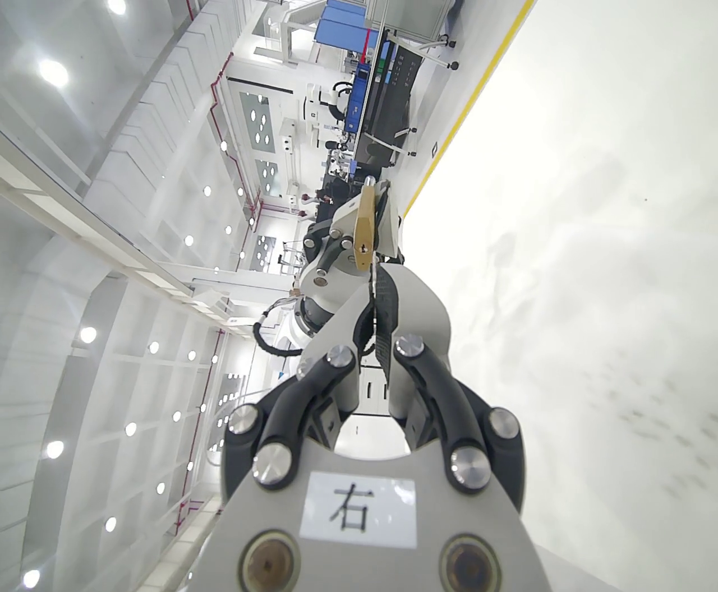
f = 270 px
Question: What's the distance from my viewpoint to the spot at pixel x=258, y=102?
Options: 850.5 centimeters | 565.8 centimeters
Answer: 565.8 centimeters

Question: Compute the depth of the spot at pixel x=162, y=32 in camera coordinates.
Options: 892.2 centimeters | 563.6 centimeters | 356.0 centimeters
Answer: 356.0 centimeters

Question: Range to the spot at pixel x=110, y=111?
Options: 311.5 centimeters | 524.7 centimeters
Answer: 311.5 centimeters

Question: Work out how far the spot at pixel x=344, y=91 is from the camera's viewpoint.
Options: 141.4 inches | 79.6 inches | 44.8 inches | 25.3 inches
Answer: 141.4 inches

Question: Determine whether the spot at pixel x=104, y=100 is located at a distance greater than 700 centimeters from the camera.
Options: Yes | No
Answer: No

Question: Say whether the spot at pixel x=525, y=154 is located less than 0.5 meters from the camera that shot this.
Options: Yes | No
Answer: Yes

